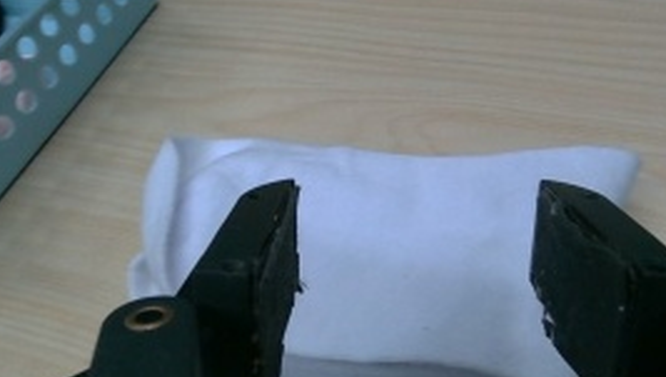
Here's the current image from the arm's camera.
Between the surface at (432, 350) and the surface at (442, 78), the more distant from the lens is the surface at (442, 78).
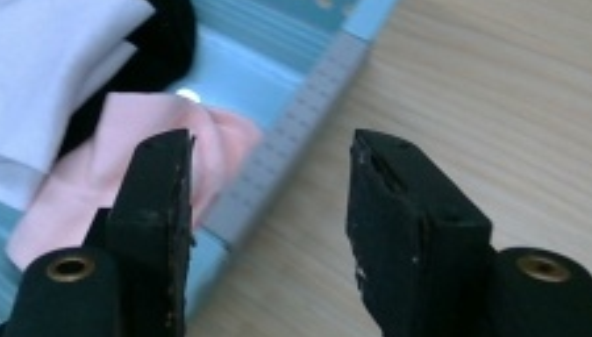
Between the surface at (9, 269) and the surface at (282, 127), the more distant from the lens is the surface at (9, 269).
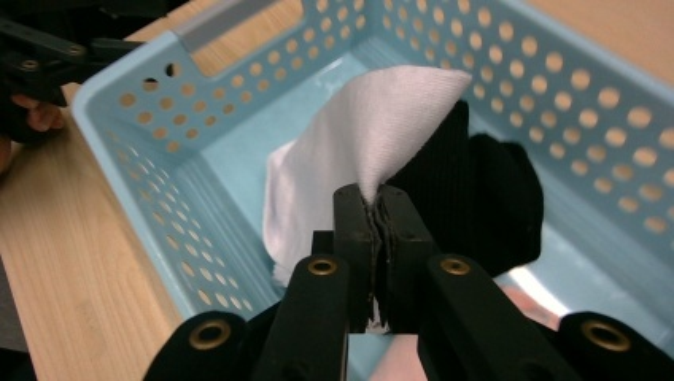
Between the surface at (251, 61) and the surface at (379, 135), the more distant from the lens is the surface at (251, 61).
